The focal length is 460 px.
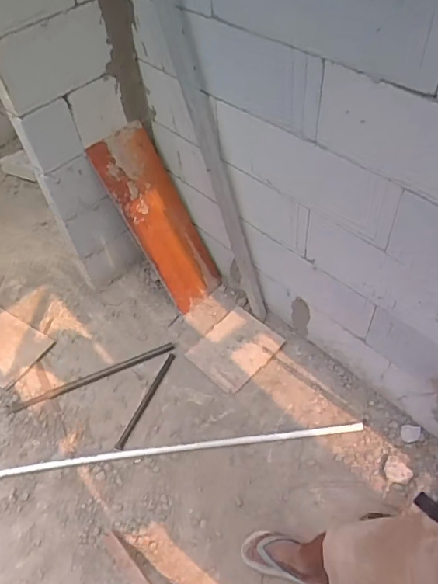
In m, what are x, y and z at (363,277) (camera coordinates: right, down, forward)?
(0.392, -0.039, 1.236)

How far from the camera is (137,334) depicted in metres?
1.736

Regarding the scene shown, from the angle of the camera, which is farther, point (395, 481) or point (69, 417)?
point (69, 417)

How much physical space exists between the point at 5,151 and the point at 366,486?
234.1 centimetres

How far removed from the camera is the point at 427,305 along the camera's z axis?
3.674ft

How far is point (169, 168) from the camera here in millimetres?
1580

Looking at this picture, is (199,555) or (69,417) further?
(69,417)

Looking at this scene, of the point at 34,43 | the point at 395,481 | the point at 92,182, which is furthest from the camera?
the point at 92,182

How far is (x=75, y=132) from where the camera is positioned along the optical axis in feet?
4.551

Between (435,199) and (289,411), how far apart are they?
2.755ft

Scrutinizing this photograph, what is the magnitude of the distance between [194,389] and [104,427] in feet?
1.050

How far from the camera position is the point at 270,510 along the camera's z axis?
1.314 meters

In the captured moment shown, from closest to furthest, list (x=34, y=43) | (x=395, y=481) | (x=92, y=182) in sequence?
(x=34, y=43)
(x=395, y=481)
(x=92, y=182)

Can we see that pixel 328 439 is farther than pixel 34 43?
Yes

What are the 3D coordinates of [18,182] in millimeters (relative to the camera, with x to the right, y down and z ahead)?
(-994, -540, 2261)

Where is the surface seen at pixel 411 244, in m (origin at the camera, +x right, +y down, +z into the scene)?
(0.451, -0.112, 1.071)

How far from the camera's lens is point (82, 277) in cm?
189.0

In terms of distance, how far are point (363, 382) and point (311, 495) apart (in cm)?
40.4

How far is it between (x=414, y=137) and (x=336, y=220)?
31.4 cm

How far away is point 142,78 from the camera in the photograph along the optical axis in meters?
1.411

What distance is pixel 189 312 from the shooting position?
173.9cm

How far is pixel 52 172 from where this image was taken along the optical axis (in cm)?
141.2

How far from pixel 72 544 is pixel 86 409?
40.4cm
